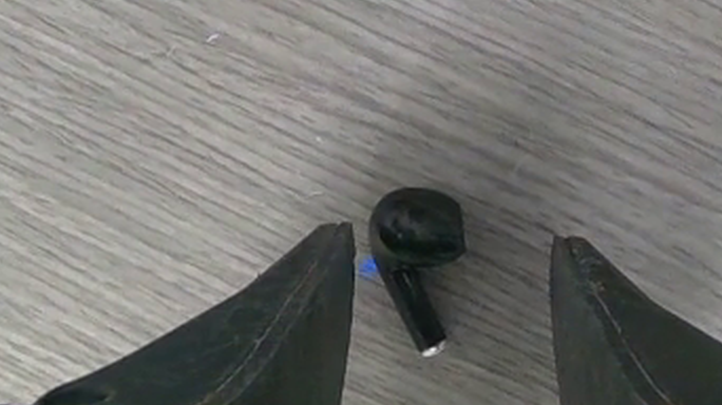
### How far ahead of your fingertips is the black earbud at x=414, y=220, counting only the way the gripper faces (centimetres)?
0.6

